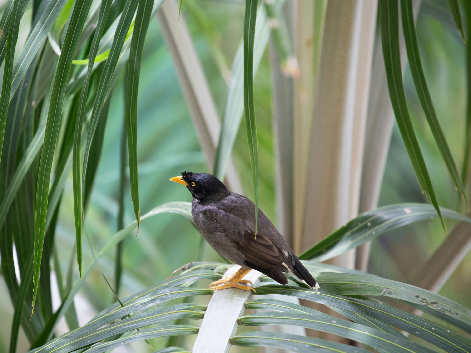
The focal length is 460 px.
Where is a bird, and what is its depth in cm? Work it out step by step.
Pixel: (240, 233)
Endpoints: (180, 174), (317, 289)
Size in pixels = sqrt((317 - 180)^2 + (289 - 174)^2) = 179 px
Physical size: about 20.5 cm
Depth = focal length * physical size / size in pixels = 460 * 20.5 / 179 = 52.7 cm
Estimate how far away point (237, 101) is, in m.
0.567
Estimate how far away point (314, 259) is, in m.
0.535
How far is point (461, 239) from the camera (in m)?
0.530
